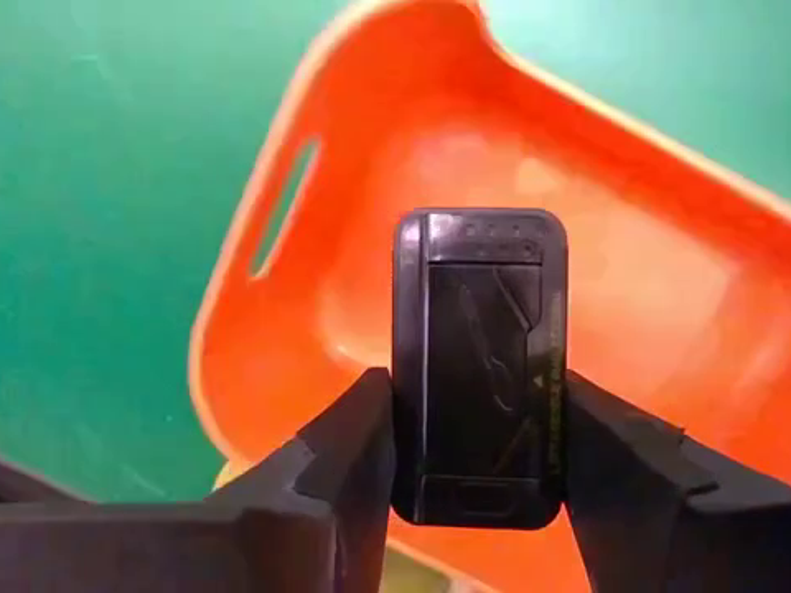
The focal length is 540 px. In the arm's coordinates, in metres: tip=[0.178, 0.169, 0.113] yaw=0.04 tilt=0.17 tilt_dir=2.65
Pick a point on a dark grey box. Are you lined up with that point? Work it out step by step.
Dark grey box: at (480, 363)
Spot straight below the gripper: (471, 389)
Offset right in the image ≈ 0.001 m
Offset up in the image ≈ 0.012 m
Image right, in the arm's axes = (cos(yaw), sin(yaw)) = (cos(0.04), sin(0.04)) = (0.999, 0.040)
Image up, in the arm's axes = (-sin(yaw), cos(yaw)) = (-0.040, 0.999)
Move = offset right × image right + offset up × image up = 0.001 × (0.999, 0.040) + 0.012 × (-0.040, 0.999) = (0.001, 0.012) m
Goal = tip + move = (0.178, 0.169) + (0.001, 0.012) = (0.179, 0.181) m
Length of the move = √(0.001² + 0.012²) = 0.012 m
Lined up (within 0.02 m)? 0.012 < 0.02, so yes
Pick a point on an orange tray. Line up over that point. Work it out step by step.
Orange tray: at (661, 262)
Spot straight below the gripper: (471, 389)
Offset right in the image ≈ 0.066 m
Offset up in the image ≈ 0.005 m
Image right, in the arm's axes = (cos(yaw), sin(yaw)) = (cos(0.04), sin(0.04)) = (0.999, 0.040)
Image up, in the arm's axes = (-sin(yaw), cos(yaw)) = (-0.040, 0.999)
Move = offset right × image right + offset up × image up = 0.066 × (0.999, 0.040) + 0.005 × (-0.040, 0.999) = (0.066, 0.008) m
Goal = tip + move = (0.178, 0.169) + (0.066, 0.008) = (0.244, 0.177) m
Length of the move = √(0.066² + 0.008²) = 0.066 m
Lined up to begin with (within 0.02 m)? 0.066 ≥ 0.02, so no
